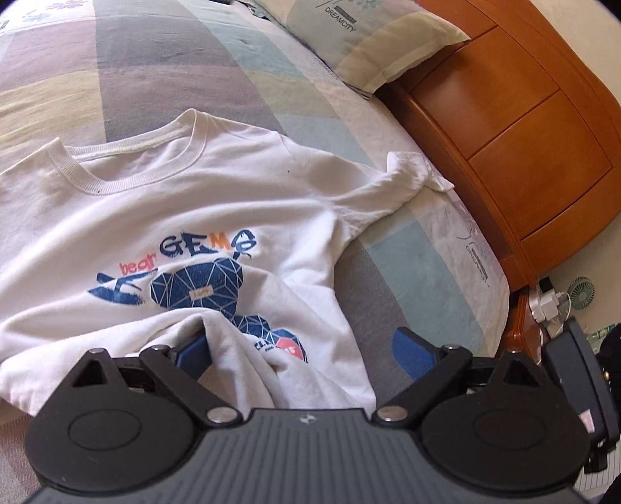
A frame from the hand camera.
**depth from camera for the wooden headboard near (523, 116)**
20.6 inches

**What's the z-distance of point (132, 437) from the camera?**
1.8 inches

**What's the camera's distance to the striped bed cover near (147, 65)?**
11.3 inches

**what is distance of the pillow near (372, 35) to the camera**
20.6 inches

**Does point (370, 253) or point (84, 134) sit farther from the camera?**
point (370, 253)

